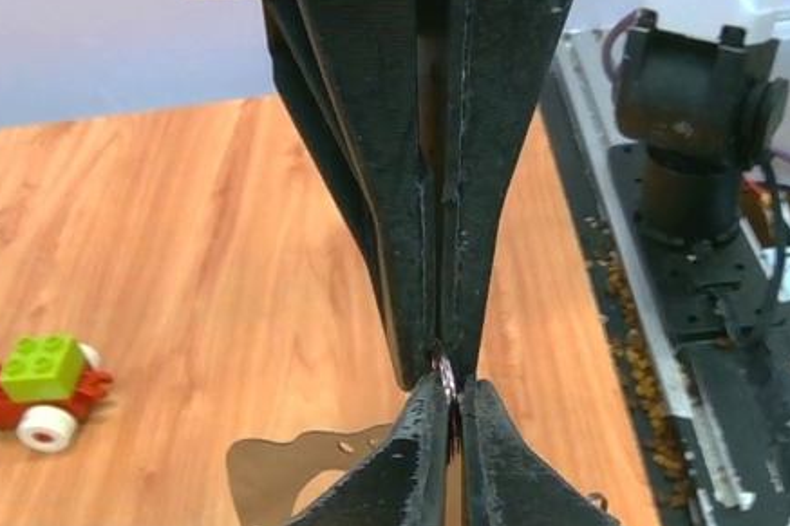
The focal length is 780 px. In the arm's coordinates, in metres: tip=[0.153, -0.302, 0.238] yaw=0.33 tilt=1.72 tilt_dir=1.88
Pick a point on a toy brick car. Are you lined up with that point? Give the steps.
Toy brick car: at (31, 394)
Spot straight below the gripper: (457, 392)
Offset right in the picture ≈ -0.258 m
Offset up in the picture ≈ 0.178 m
Picture right, in the arm's axes = (cos(yaw), sin(yaw)) = (cos(0.33), sin(0.33)) = (0.946, 0.324)
Picture up, in the arm's axes = (-sin(yaw), cos(yaw)) = (-0.324, 0.946)
Move = offset right * picture right + offset up * picture up = -0.258 * (0.946, 0.324) + 0.178 * (-0.324, 0.946) = (-0.302, 0.085) m
New position = tip + move = (0.153, -0.302) + (-0.302, 0.085) = (-0.149, -0.217) m
Length of the move = sqrt((-0.302)^2 + 0.085^2) = 0.314 m
Lined up (within 0.02 m)? 0.314 >= 0.02, so no
